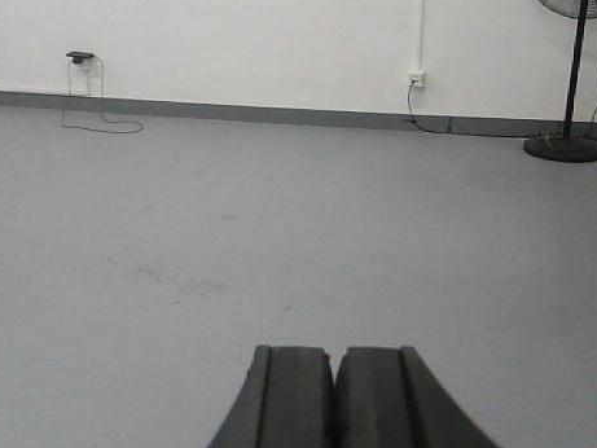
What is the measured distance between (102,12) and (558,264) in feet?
9.79

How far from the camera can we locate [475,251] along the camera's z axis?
2.20m

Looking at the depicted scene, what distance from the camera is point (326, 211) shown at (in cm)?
255.4

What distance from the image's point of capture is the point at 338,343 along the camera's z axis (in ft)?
5.60

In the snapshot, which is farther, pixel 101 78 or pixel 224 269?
pixel 101 78

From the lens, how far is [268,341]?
1.67 metres

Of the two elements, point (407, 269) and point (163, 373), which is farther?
point (407, 269)

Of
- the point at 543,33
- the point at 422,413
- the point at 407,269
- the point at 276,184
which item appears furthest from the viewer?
the point at 543,33

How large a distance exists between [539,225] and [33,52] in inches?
126.51

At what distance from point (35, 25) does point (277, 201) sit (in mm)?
2279

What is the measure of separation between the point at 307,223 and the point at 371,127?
139.1 cm

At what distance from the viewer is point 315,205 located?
2.63 m

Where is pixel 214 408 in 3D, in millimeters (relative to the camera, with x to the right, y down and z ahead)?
(-191, 422, 1495)

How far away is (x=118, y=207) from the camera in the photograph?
104.07 inches

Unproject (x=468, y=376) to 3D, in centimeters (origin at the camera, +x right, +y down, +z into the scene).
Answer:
(41.9, 37.6, 157.5)

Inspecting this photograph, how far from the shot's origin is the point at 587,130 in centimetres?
336.0

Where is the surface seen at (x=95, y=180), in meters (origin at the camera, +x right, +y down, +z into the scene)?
(-0.901, -0.194, 2.941)

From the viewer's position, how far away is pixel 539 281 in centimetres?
200.0

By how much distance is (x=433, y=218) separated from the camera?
2479 millimetres

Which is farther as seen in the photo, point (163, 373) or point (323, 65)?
point (323, 65)

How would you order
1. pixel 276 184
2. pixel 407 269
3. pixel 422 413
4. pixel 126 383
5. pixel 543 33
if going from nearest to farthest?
pixel 422 413
pixel 126 383
pixel 407 269
pixel 276 184
pixel 543 33

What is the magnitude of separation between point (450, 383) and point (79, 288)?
3.845ft

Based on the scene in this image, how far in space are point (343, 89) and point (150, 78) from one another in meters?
1.18
